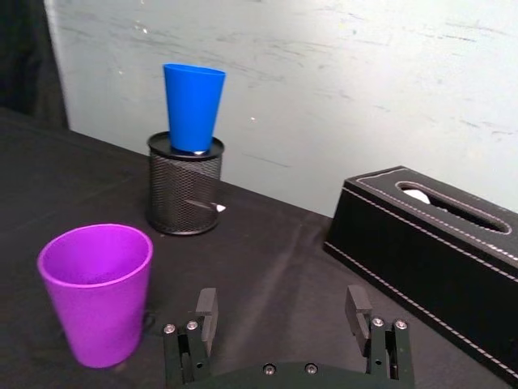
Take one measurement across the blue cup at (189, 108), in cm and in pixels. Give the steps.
Actual size ≈ 5.0 cm
Endpoints: (167, 105), (217, 112)
Size in the image = √((217 − 167)² + (112 − 105)²) = 50 px
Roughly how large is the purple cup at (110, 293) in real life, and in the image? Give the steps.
Actual size ≈ 9.4 cm
Endpoints: (83, 227), (134, 350)
Size in the image = √((134 − 83)² + (350 − 227)²) = 133 px
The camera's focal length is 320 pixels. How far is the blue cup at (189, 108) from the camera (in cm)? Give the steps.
Depth = focal length × actual size / size in the image = 320 × 5.0 / 50 = 32.0 cm
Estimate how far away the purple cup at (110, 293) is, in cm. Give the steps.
Depth = focal length × actual size / size in the image = 320 × 9.4 / 133 = 22.6 cm
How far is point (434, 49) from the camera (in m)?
0.55
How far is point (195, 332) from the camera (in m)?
0.14
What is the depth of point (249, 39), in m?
0.69
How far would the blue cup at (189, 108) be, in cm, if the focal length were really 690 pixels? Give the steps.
Depth = focal length × actual size / size in the image = 690 × 5.0 / 50 = 69.0 cm
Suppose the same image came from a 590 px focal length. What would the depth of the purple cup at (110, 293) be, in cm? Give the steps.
Depth = focal length × actual size / size in the image = 590 × 9.4 / 133 = 41.7 cm
